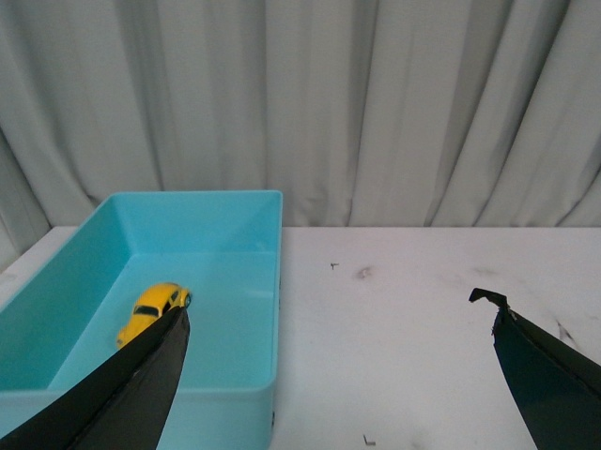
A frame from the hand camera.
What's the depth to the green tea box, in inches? I can't tell, because I don't see any green tea box.
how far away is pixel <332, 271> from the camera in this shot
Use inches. 21.2 inches
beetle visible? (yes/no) yes
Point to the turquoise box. <254, 282>
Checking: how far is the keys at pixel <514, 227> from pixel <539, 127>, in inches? I don't see the keys anywhere in the frame.
